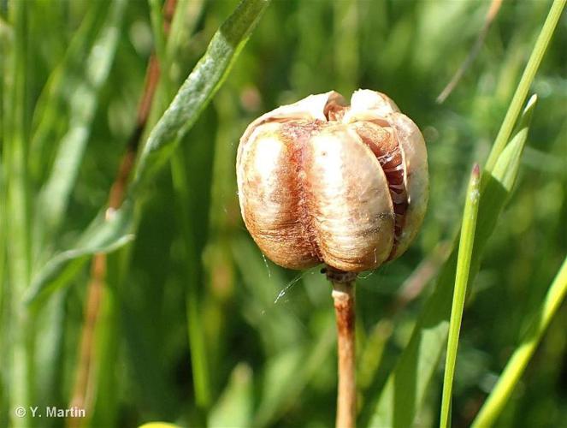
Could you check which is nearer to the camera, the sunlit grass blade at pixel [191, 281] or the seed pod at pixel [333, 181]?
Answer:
I'd say the seed pod.
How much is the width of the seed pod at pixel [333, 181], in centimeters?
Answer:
1.3 cm, roughly.
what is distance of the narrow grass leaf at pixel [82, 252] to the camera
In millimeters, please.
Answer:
104 mm or so.
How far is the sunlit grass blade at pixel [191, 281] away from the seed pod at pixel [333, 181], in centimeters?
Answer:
Best guess: 3.7 cm.
